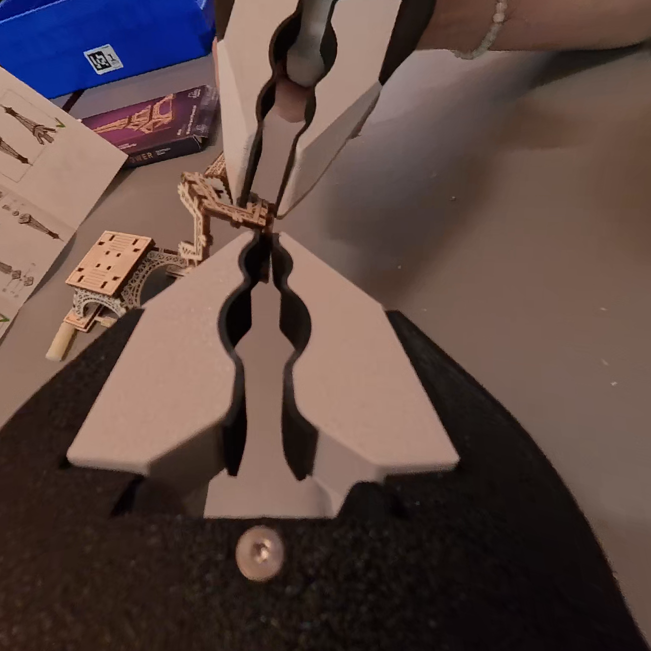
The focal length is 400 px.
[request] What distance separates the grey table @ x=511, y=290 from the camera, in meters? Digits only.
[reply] 0.231
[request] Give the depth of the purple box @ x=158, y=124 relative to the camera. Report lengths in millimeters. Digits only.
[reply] 350
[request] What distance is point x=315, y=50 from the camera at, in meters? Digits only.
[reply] 0.184
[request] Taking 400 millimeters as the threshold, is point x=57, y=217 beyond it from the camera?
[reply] nope
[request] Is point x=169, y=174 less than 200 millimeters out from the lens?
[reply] nope
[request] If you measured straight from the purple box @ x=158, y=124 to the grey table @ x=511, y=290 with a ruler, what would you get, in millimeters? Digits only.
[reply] 336
